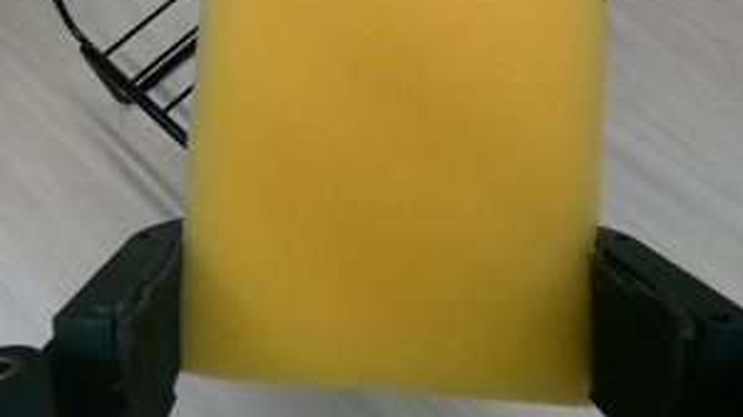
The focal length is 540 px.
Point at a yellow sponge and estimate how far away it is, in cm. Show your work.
Position in the image: (396, 142)
Opposite edges: (191, 146), (595, 164)
Size in the image = sqrt((595 - 191)^2 + (164 - 146)^2) = 404 px
Real size ≈ 6.6 cm
Depth = focal length * real size / size in the image = 540 * 6.6 / 404 = 8.8 cm
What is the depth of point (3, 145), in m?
0.23
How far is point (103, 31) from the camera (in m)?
0.25
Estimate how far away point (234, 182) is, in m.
0.09
